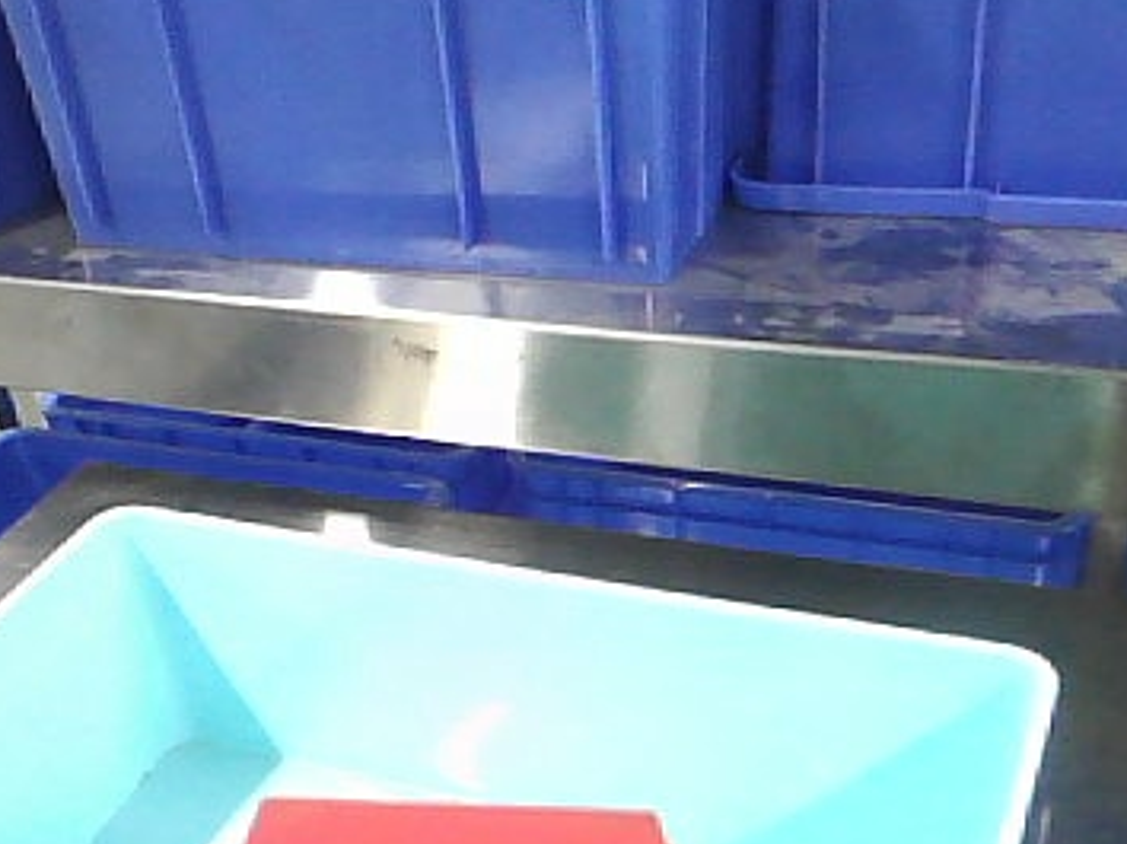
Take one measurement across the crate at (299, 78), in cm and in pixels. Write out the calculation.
Physical size ≈ 33.0 cm
Opposite edges: (30, 78), (756, 78)
Size in the image = 756 - 30 = 726 px
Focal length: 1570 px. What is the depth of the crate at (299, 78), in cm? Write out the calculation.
Distance from the camera = focal length × physical size / size in the image = 1570 × 33.0 / 726 = 71.4 cm
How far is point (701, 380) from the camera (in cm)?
59.5
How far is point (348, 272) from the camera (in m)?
0.693
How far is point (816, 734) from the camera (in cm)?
46.0
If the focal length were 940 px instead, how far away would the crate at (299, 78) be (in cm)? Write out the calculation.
Distance from the camera = focal length × physical size / size in the image = 940 × 33.0 / 726 = 42.7 cm
